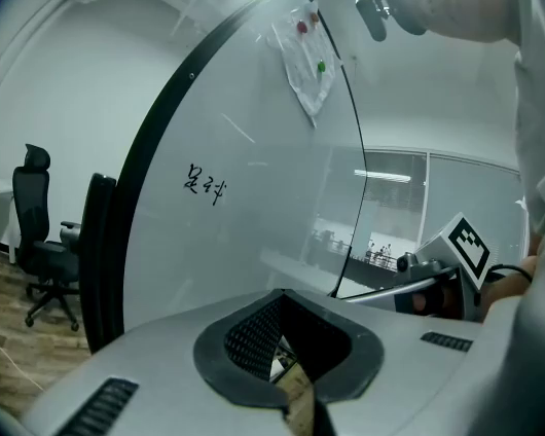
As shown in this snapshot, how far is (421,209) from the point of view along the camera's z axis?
3.957ft

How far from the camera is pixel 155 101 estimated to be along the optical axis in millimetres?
96

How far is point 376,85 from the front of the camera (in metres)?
1.608

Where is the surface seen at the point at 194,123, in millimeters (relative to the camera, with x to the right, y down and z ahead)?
(-77, -91, 129)

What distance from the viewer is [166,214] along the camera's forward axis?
5.18 inches

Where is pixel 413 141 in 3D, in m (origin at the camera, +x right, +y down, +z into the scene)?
(1.657, -0.897, 1.299)

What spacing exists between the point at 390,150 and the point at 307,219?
1909 mm

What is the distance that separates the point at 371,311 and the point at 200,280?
0.181 meters

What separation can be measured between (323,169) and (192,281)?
14.62 inches

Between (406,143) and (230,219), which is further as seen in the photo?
(406,143)

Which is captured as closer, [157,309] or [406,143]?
[157,309]

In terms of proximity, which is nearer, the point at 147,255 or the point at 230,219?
the point at 147,255

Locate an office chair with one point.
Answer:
(40, 248)

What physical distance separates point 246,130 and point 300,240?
269 millimetres

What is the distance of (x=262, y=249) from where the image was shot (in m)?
0.260

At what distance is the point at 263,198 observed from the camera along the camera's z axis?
0.763ft

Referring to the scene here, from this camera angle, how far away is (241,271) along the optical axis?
0.230 m

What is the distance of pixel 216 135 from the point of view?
150mm
